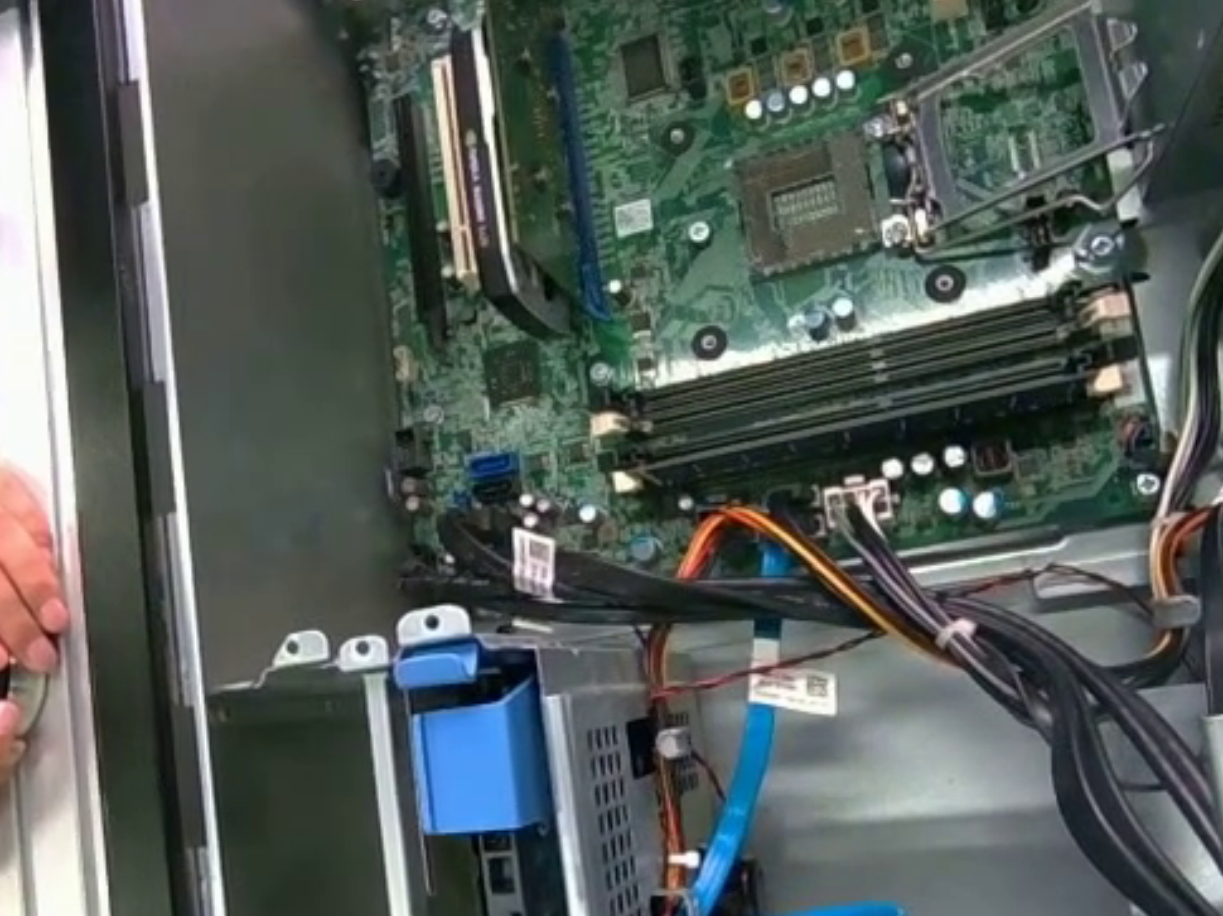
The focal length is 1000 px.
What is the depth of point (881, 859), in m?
0.329
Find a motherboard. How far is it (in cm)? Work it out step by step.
Location: (752, 246)
Endpoints: (390, 284), (1125, 239)
Apparent span = sqrt((1125 - 390)**2 + (284 - 239)**2) = 736 px
Real span ~ 25.1 cm
Distance = focal length * real span / apparent span = 1000 * 25.1 / 736 = 34.1 cm
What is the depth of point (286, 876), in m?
0.276
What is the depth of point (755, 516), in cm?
29.2
